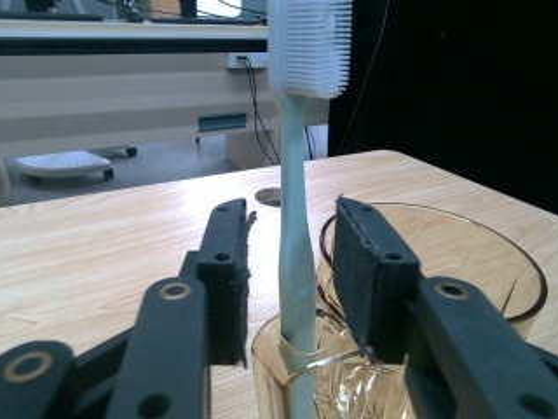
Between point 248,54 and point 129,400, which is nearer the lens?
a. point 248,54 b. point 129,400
b
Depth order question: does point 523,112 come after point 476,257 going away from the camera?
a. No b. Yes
b
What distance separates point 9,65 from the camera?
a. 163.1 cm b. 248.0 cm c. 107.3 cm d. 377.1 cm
c
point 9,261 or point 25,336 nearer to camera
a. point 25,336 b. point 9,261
a
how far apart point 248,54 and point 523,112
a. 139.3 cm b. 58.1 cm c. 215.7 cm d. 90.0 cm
d
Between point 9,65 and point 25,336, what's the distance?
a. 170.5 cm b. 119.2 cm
b
